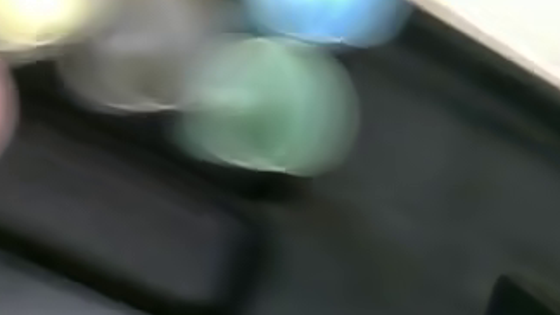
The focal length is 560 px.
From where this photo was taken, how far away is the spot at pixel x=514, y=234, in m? Its depth is about 0.519 metres.
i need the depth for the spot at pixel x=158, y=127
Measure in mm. Roughly 380 millimetres from the viewpoint.
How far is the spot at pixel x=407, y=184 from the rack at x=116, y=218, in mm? Approximately 237 millimetres.
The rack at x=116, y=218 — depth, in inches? The depth is 14.2 inches.
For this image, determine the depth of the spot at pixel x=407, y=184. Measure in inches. Its depth is about 18.7 inches.
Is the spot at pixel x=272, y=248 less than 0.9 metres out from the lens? yes
